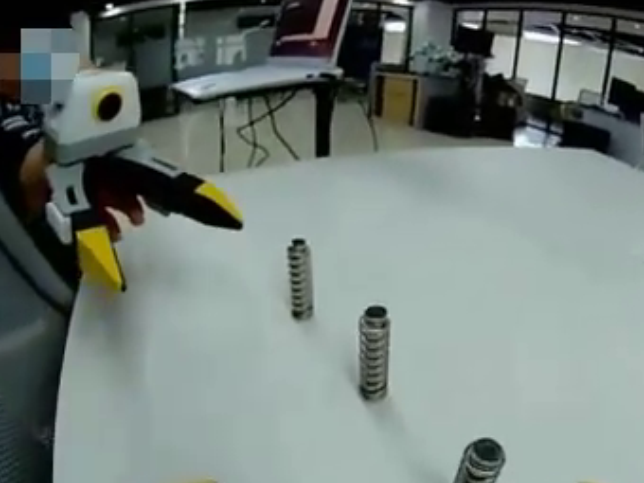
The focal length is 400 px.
[request] The spot at pixel (466, 108) — depth in millimeters?
[reply] 4762 mm
[request] Is the spot at pixel (567, 326) less than 100 mm from the camera? Write 1 for yes and 0 for no.
[reply] 0
[request] Tell me which of the spot at pixel (338, 59) and the spot at pixel (199, 368) sits nearer to the lens.
[reply] the spot at pixel (199, 368)
[request] Which sits closer to the camera, the spot at pixel (521, 137) or the spot at pixel (516, 453), in this frame?
[reply] the spot at pixel (516, 453)
[request] Estimate the distance from the camera to the spot at pixel (362, 55). Measure in millimeters.
[reply] 5431 mm
